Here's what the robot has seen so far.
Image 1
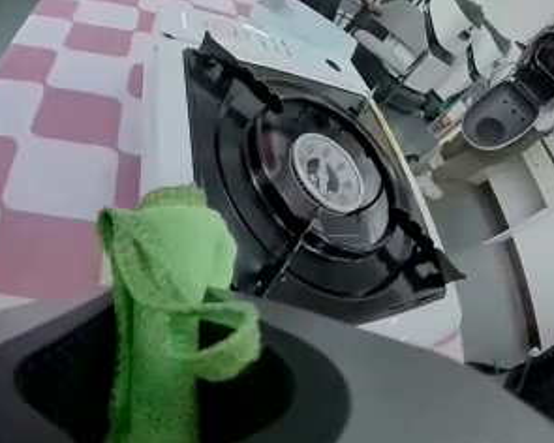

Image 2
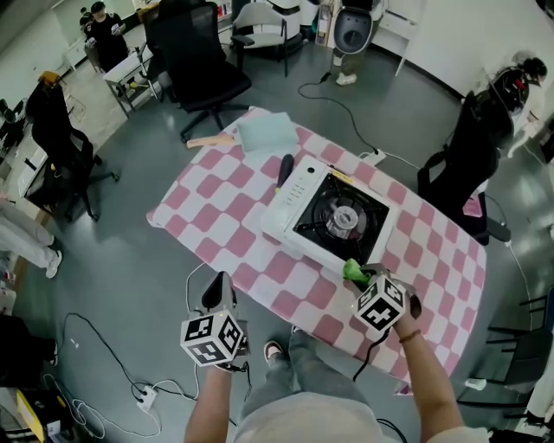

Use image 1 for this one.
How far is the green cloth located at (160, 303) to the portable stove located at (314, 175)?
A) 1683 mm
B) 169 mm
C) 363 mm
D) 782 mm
B) 169 mm
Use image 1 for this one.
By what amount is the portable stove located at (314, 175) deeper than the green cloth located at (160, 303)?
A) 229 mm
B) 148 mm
B) 148 mm
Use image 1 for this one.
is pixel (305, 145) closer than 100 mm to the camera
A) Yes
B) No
B) No
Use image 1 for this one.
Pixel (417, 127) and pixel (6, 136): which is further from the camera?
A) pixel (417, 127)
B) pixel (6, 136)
A) pixel (417, 127)
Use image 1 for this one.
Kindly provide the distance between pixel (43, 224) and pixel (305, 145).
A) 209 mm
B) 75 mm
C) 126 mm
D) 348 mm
A) 209 mm
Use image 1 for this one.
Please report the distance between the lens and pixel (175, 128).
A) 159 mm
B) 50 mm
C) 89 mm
A) 159 mm
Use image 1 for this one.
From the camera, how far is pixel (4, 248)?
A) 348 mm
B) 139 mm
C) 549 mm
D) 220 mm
B) 139 mm
